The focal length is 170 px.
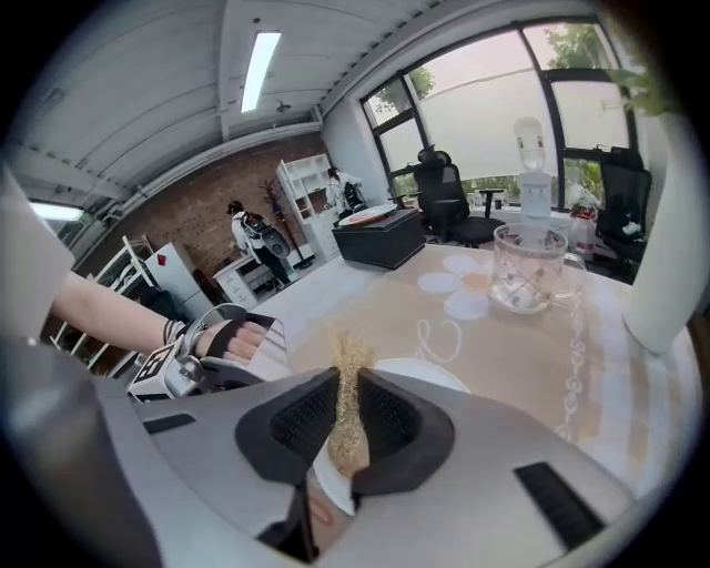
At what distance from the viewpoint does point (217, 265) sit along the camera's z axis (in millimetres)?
2427

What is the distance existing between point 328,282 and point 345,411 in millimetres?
324

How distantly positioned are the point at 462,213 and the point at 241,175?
3.332 m

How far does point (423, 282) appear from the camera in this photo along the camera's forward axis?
27.8 cm

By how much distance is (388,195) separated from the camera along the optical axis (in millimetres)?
2730

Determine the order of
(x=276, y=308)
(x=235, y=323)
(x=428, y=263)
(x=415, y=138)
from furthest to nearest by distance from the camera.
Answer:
(x=415, y=138) → (x=276, y=308) → (x=428, y=263) → (x=235, y=323)

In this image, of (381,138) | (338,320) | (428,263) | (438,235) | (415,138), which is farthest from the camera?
(381,138)

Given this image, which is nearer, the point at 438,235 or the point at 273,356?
the point at 273,356

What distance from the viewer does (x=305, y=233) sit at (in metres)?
3.035

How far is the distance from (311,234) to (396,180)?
6.025ft

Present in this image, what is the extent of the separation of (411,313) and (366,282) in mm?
133

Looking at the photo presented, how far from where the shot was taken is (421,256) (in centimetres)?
35.5

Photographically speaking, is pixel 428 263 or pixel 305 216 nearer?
pixel 428 263

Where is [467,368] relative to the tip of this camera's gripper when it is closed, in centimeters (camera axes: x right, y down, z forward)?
(12.3, 2.9, 3.1)

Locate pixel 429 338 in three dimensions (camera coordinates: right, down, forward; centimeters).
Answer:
(9.5, 6.3, 18.5)

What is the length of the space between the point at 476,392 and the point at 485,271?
210 millimetres

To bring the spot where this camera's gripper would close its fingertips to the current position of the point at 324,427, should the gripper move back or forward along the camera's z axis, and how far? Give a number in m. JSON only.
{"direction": "back", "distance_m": 0.023}

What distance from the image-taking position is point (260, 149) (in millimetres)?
2284

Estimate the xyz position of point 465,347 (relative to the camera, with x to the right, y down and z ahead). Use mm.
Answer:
(125, 67, 157)

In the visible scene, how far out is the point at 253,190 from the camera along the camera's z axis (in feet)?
8.041

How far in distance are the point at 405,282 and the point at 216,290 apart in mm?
3240

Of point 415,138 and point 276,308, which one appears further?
point 415,138

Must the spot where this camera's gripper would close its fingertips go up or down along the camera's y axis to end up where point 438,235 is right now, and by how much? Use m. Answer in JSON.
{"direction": "up", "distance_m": 0.512}

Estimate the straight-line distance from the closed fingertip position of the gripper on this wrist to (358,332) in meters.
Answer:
0.132

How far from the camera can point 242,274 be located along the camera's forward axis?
2.460 meters

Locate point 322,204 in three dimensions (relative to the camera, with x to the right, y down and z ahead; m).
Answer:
(-0.550, -1.573, 3.012)

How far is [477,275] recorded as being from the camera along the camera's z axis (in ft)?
0.788
